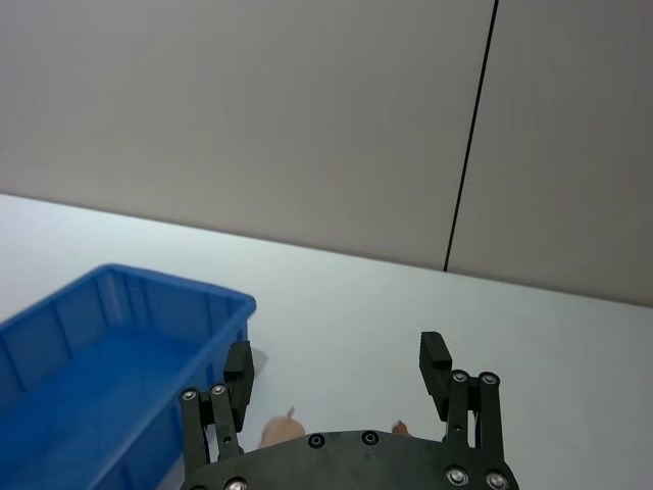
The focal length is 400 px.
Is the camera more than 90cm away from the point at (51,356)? Nope.
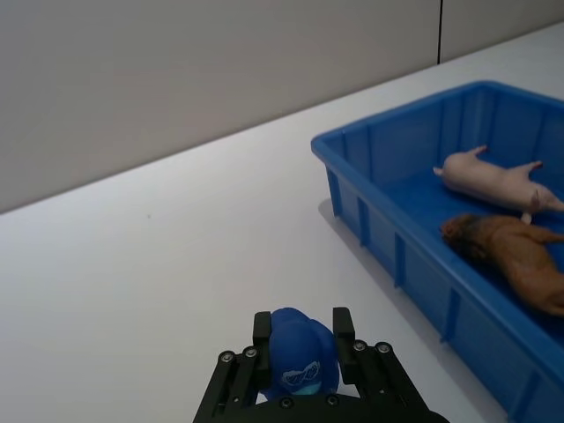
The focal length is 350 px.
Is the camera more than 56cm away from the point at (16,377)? Nope.
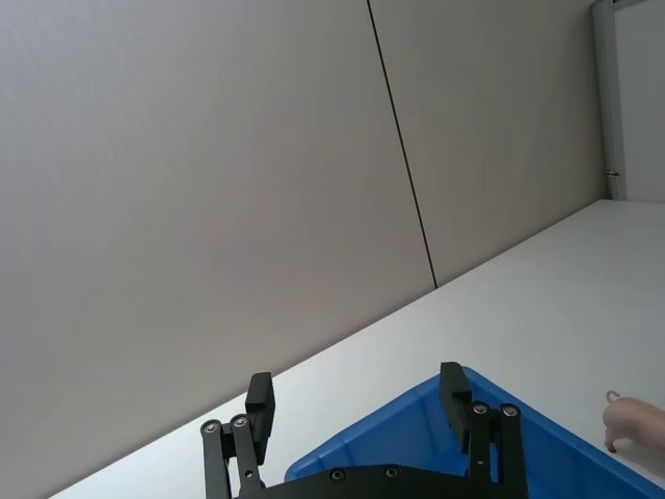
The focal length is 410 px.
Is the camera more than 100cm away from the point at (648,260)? Nope.
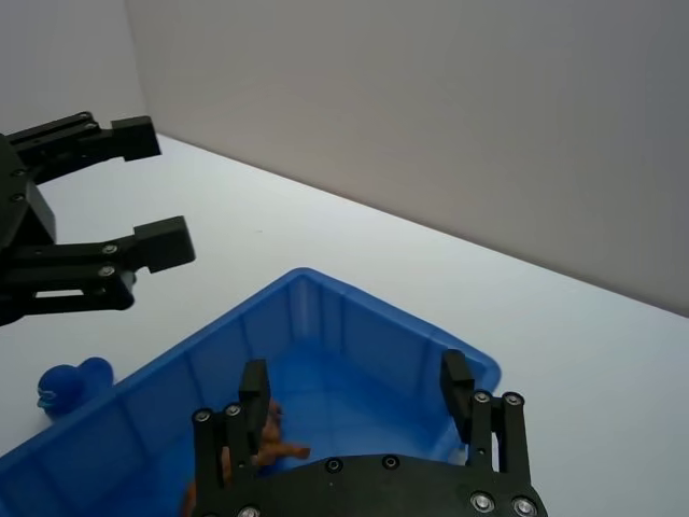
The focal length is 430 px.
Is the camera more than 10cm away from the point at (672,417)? Yep.
